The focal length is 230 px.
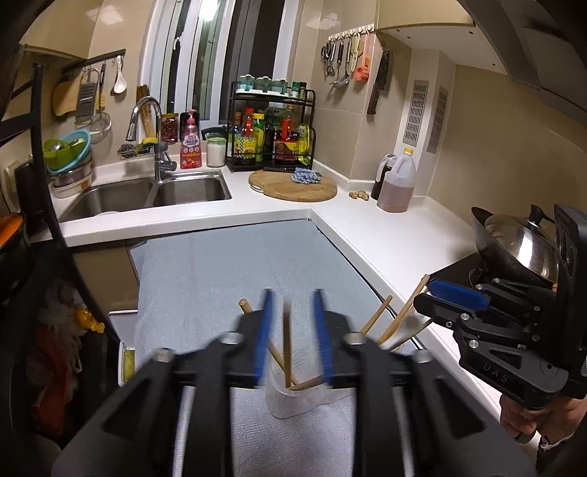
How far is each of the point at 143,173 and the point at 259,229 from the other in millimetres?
714

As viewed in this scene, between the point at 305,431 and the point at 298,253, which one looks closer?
the point at 305,431

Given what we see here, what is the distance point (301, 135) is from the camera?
3.302 ft

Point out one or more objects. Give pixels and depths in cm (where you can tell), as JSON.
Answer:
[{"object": "white counter", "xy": [385, 234], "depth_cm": 63.3}, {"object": "clear plastic cup", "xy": [293, 401]}, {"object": "oil jug", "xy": [397, 183], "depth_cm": 73.4}, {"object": "wooden chopstick", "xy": [287, 341]}, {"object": "round cutting board", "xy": [293, 186], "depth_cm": 81.8}, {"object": "lidded wok", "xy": [520, 246]}]

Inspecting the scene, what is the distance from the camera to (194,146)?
903 millimetres

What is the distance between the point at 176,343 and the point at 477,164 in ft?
3.546

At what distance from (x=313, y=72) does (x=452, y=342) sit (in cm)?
124.3

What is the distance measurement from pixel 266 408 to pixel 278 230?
0.480 metres

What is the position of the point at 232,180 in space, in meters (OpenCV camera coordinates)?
(-0.245, -0.232, 0.856)

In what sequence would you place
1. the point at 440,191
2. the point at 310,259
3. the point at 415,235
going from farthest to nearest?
1. the point at 440,191
2. the point at 415,235
3. the point at 310,259

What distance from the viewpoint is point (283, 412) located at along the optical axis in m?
0.239

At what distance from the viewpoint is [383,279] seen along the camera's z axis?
0.457 metres

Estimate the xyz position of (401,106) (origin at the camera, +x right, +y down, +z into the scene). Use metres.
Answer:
(0.452, -0.555, 0.746)

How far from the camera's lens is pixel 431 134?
714 mm

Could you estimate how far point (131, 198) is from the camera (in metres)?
0.811

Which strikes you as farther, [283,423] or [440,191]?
[440,191]

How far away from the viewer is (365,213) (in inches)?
29.32

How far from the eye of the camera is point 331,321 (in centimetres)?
9.0
